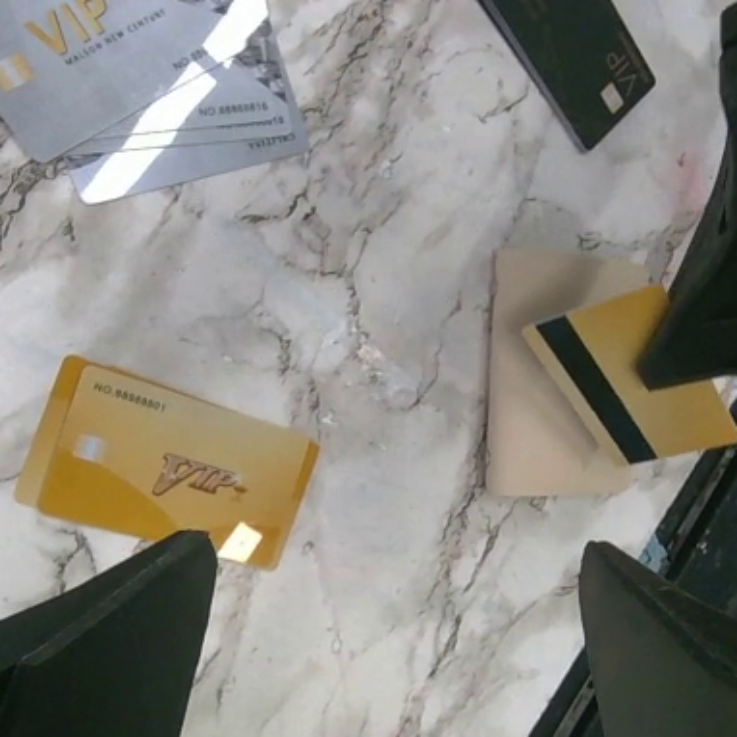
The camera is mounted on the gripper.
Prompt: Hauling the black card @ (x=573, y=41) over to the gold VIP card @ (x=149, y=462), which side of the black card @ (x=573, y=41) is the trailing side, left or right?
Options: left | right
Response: right

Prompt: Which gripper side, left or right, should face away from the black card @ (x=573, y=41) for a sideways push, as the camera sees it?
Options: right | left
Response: left

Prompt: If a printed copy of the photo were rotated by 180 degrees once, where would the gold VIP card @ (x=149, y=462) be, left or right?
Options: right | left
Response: right

